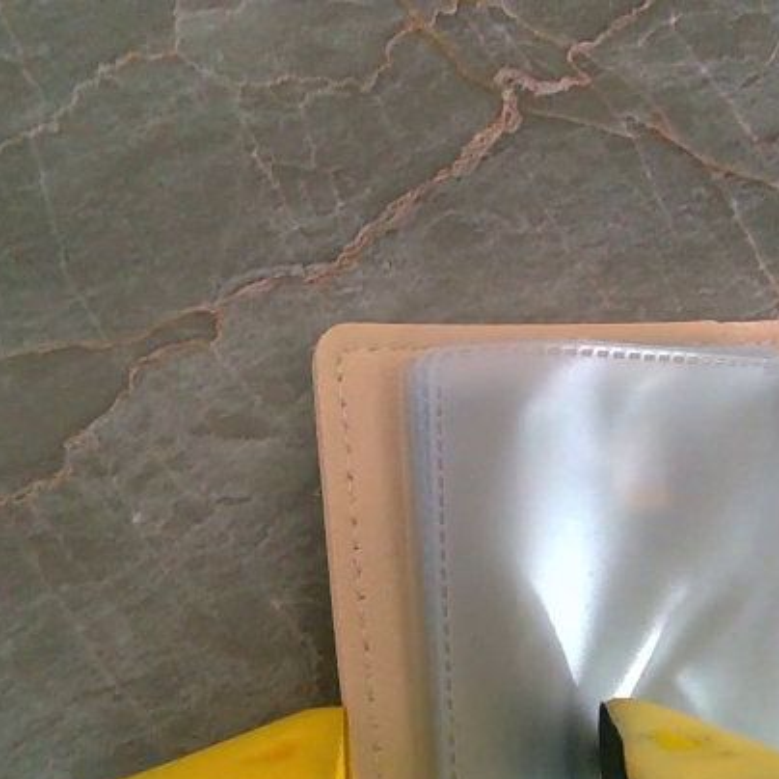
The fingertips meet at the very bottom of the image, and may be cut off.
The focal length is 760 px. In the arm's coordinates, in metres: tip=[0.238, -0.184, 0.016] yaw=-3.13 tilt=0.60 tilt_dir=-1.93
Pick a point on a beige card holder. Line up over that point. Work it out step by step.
Beige card holder: pixel (363, 361)
Where the gripper would land: (486, 745)
Error right in the picture ~ -0.014 m
Error up in the picture ~ 0.048 m
Picture right, in the arm's axes = (cos(yaw), sin(yaw)) = (cos(-3.13), sin(-3.13)) = (-1.000, -0.012)
Picture up, in the arm's axes = (-sin(yaw), cos(yaw)) = (0.012, -1.000)
Move = error right * picture right + error up * picture up = -0.014 * (-1.000, -0.012) + 0.048 * (0.012, -1.000) = (0.015, -0.048) m
Target = tip + move = (0.238, -0.184) + (0.015, -0.048) = (0.253, -0.232) m
Distance to move = sqrt(0.015**2 + (-0.048)**2) = 0.050 m
Lined up to begin with (within 0.02 m)? 0.050 >= 0.02, so no
